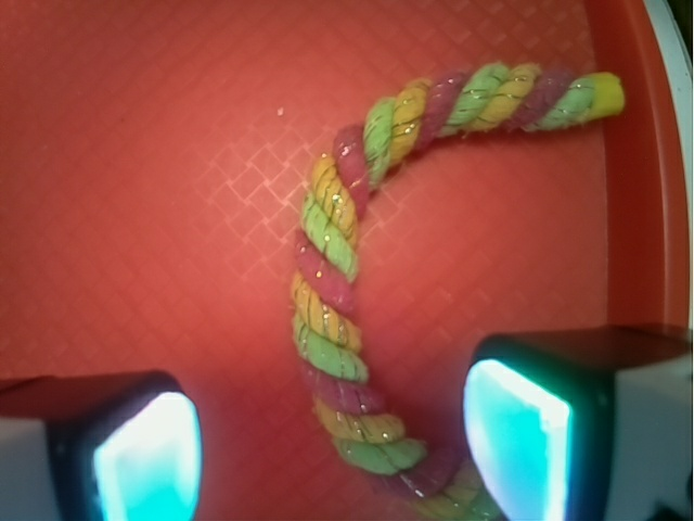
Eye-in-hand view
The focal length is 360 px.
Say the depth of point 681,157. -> Estimated at 9.3 centimetres.
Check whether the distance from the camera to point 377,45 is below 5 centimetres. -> No.
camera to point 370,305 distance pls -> The depth is 10.7 centimetres.
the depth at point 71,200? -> Maybe 11.1 centimetres.
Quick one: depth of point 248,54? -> About 11.0 centimetres.
